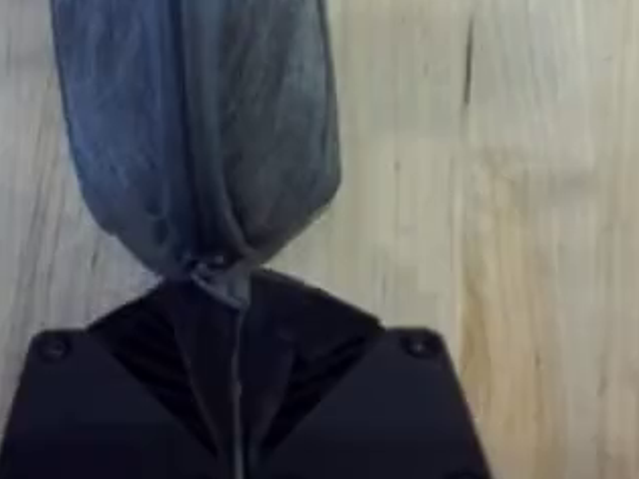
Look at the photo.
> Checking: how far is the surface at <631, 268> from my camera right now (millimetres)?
257 millimetres
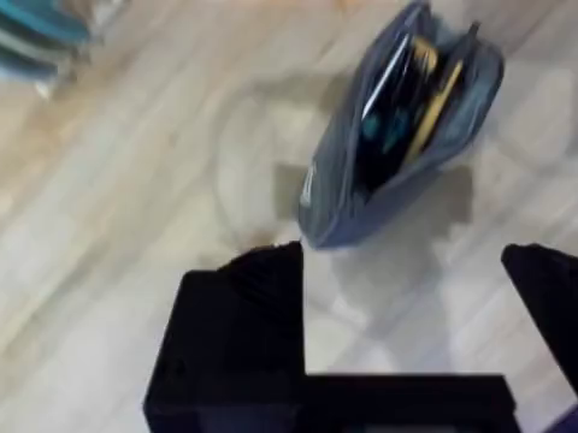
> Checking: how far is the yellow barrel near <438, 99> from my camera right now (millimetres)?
374 millimetres
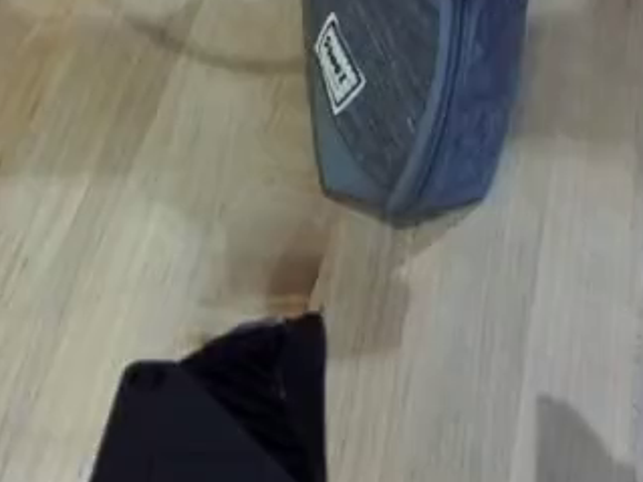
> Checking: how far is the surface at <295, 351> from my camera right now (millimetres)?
125 millimetres
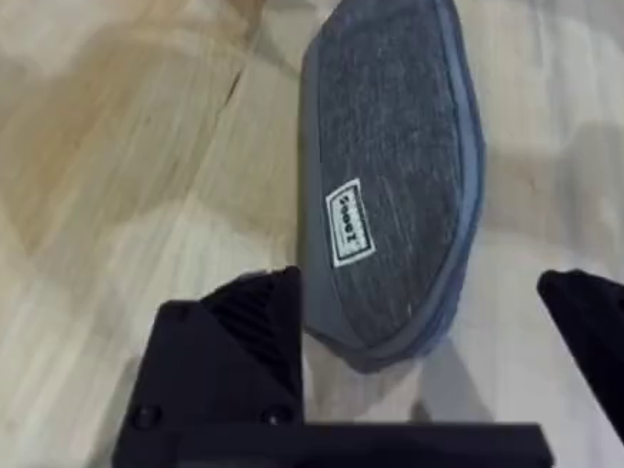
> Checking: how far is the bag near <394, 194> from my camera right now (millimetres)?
214 millimetres
